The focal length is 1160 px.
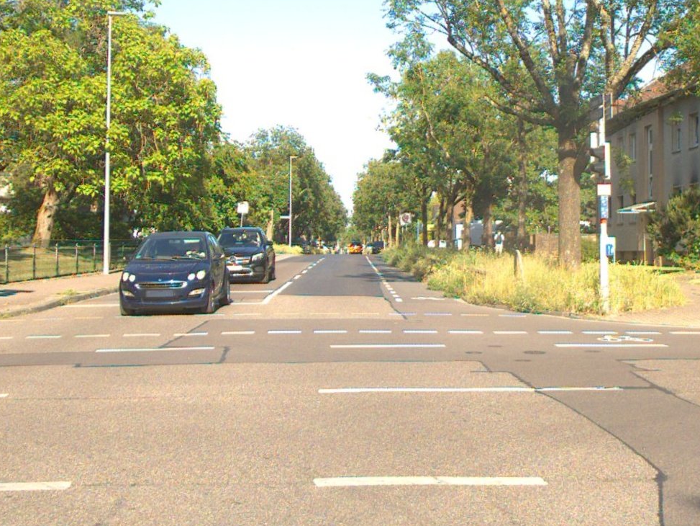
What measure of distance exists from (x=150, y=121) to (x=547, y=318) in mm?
26365

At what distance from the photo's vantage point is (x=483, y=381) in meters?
11.5

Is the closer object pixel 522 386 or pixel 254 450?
pixel 254 450

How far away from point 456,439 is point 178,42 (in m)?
42.9

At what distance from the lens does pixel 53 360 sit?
13876 mm

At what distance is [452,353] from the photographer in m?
14.0

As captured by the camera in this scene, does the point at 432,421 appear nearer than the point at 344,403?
Yes

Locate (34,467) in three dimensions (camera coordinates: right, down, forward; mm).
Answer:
(-2050, 1258, 7668)

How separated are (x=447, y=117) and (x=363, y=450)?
38685 millimetres

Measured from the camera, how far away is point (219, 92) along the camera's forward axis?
45.2 meters

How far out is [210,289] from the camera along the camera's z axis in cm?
2118

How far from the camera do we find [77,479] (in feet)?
24.2

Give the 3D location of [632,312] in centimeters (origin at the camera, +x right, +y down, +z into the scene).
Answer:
(514, 86, 2108)

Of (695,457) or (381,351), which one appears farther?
(381,351)

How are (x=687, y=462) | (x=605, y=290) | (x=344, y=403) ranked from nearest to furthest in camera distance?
(x=687, y=462) < (x=344, y=403) < (x=605, y=290)

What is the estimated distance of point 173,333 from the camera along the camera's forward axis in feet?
56.9

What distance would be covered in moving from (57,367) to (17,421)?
3.56m

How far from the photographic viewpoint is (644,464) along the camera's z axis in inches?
302

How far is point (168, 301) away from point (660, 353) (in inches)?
390

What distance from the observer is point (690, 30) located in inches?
899

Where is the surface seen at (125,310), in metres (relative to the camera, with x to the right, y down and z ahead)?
(-4.31, 0.85, 22.50)

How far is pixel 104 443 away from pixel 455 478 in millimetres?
2720

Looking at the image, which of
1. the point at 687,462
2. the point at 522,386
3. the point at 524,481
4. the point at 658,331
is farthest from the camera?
the point at 658,331
